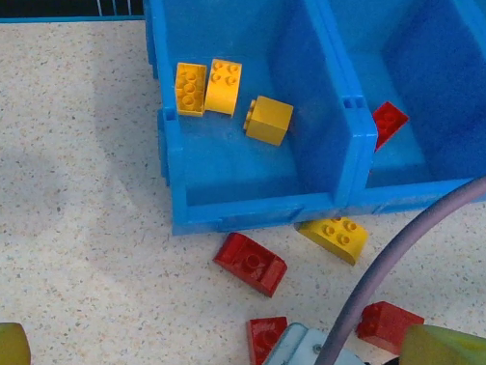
Prompt: If this photo were flipped upside down, would the red lego seen at 242,256 appear below the yellow lego seen at 268,118?
Response: No

Prompt: Turn the image a quarter turn anticlockwise: which of the yellow brick seen at 225,74 or the red lego seen at 242,256 is then nearer the right-hand edge?
Response: The red lego

Prompt: Should a hand pushing the yellow lego seen at 268,118 toward the gripper rest on its right side, camera's view?
Response: Yes

